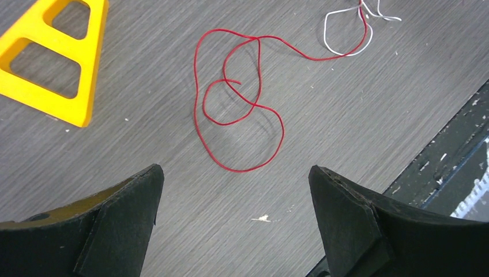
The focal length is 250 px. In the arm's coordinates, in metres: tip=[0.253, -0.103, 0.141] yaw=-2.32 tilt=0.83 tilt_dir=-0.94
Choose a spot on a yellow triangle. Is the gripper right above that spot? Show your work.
Yellow triangle: pixel (33, 30)
Spot straight below the gripper: (216, 148)
Offset right in the image ≈ -0.162 m
Offset up in the image ≈ 0.108 m
Image right, in the arm's axes = (cos(yaw), sin(yaw)) = (cos(-2.32), sin(-2.32)) = (-0.681, -0.732)
Image up, in the arm's axes = (-sin(yaw), cos(yaw)) = (0.732, -0.681)
Move = offset right × image right + offset up × image up = -0.162 × (-0.681, -0.732) + 0.108 × (0.732, -0.681) = (0.189, 0.045) m
Target = tip + move = (0.253, -0.103) + (0.189, 0.045) = (0.442, -0.058) m
Distance to move = √(0.189² + 0.045²) = 0.194 m
Lined up (within 0.02 m)? 0.194 ≥ 0.02, so no
